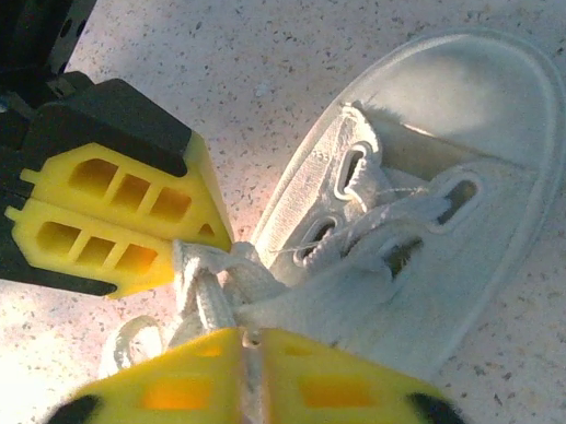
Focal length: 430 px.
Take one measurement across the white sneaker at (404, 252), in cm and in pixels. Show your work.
Real size ≈ 9.0 cm
Opposite edges: (303, 142), (471, 324)
Apparent size = √((471 - 303)² + (324 - 142)²) = 248 px
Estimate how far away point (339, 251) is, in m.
0.140
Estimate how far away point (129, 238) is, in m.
0.120
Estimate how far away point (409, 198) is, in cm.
13.8
